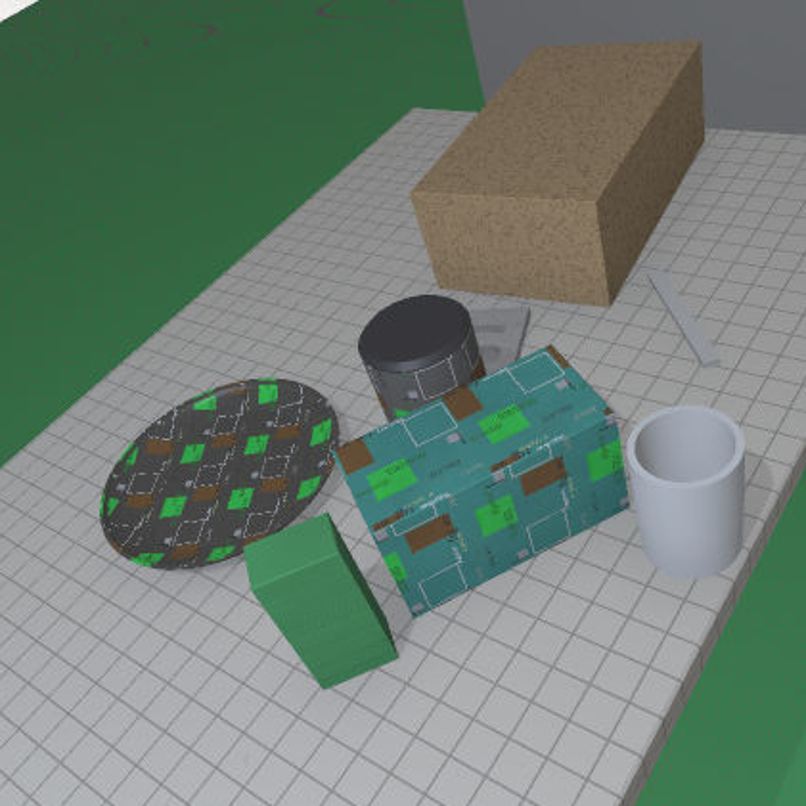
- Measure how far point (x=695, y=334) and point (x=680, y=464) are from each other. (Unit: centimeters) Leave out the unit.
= 16.1
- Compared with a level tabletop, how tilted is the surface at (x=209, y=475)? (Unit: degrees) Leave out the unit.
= 0
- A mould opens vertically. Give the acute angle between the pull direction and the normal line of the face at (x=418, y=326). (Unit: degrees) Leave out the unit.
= 0
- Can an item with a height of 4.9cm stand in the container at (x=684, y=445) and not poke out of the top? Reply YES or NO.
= YES
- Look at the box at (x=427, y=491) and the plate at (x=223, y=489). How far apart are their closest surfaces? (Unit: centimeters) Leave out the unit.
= 5.0
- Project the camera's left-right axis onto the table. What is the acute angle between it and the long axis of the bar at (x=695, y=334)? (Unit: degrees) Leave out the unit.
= 82
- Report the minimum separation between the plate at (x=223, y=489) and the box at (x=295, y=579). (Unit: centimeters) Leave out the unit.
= 8.9
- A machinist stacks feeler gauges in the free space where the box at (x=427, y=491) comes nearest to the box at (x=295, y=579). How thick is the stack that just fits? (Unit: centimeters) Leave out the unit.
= 1.5
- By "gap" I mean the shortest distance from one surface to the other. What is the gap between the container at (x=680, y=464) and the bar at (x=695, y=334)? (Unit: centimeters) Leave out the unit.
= 12.1
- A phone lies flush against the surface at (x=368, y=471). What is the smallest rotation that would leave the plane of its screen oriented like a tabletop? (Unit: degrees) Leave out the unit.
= 0
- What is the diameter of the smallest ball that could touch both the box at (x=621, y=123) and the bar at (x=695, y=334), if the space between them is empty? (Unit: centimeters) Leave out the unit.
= 1.7
